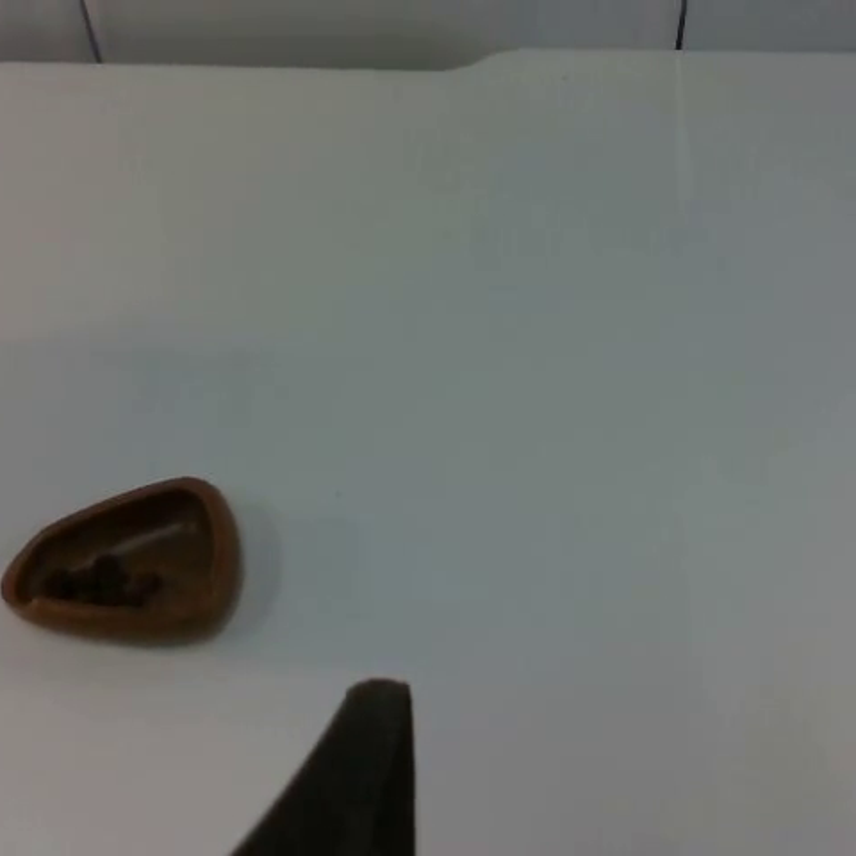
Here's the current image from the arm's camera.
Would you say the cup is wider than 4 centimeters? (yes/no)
Yes
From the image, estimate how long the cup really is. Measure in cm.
9.3 centimeters
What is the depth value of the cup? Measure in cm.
46.0 centimeters
